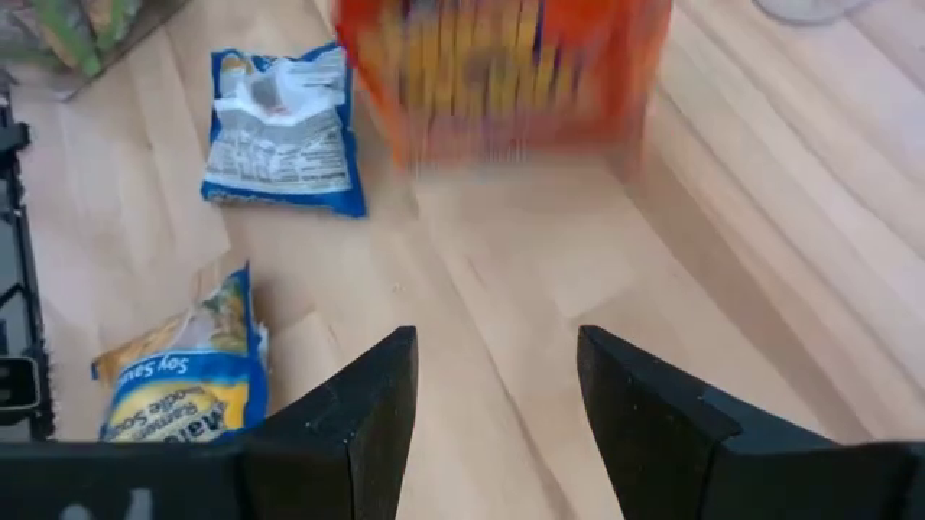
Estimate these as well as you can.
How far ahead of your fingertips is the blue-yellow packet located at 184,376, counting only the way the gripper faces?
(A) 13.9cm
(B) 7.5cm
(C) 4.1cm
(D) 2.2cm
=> (A) 13.9cm
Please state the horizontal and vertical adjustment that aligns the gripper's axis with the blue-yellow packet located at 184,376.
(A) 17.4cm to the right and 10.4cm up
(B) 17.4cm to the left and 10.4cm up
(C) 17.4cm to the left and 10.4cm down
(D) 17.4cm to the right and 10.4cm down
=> (C) 17.4cm to the left and 10.4cm down
